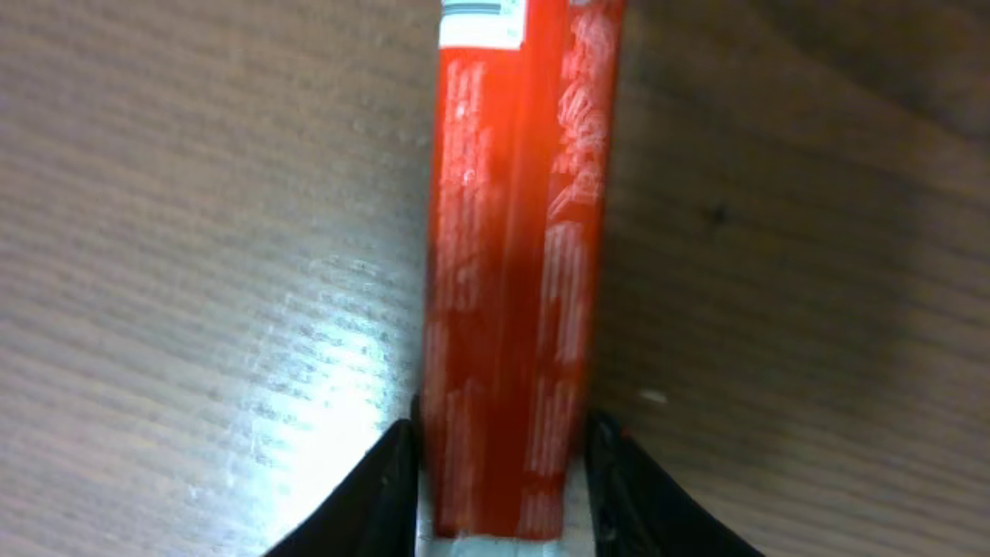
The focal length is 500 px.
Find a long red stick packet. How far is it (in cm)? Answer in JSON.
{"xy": [528, 48], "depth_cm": 7.9}
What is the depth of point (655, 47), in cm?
8.7
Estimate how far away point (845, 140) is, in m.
0.088
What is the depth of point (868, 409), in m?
0.094
